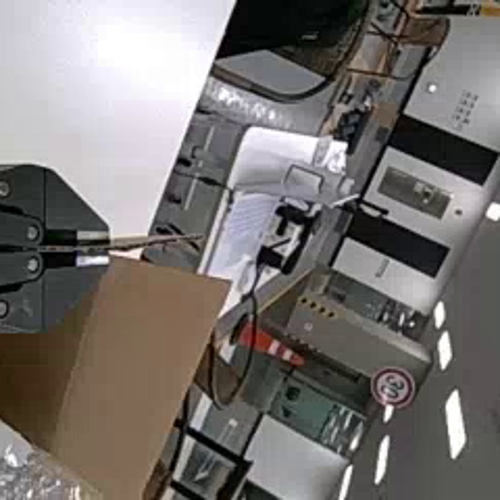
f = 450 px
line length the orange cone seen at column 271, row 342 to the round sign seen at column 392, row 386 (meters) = 1.38
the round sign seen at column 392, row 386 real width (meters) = 0.44
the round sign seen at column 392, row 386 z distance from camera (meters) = 4.85
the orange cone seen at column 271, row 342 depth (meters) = 4.94
